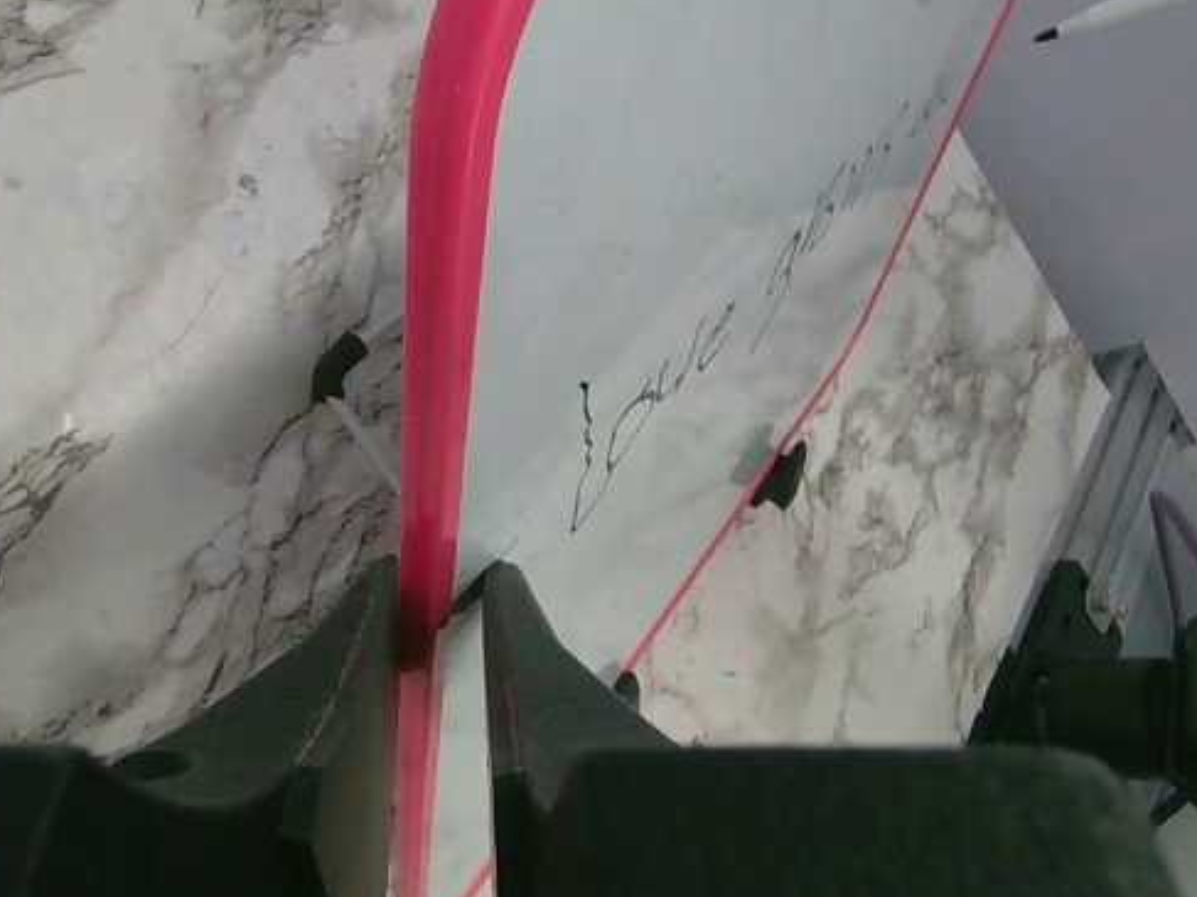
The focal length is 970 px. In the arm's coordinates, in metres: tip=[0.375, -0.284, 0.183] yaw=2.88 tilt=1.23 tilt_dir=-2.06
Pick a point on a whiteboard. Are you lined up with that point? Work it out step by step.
Whiteboard: at (694, 77)
Spot straight below the gripper: (163, 665)
Gap right in the picture ≈ 0.003 m
Gap up in the picture ≈ 0.057 m
Picture right, in the arm's axes = (cos(yaw), sin(yaw)) = (cos(2.88), sin(2.88)) = (-0.966, 0.259)
Picture up, in the arm's axes = (-sin(yaw), cos(yaw)) = (-0.259, -0.966)
Move = gap right · picture right + gap up · picture up = 0.003 · (-0.966, 0.259) + 0.057 · (-0.259, -0.966) = (-0.018, -0.054) m
Target = tip + move = (0.375, -0.284) + (-0.018, -0.054) = (0.357, -0.338) m
Distance to move = √((-0.018)² + (-0.054)²) = 0.057 m
Lined up (within 0.02 m)? 0.057 ≥ 0.02, so no
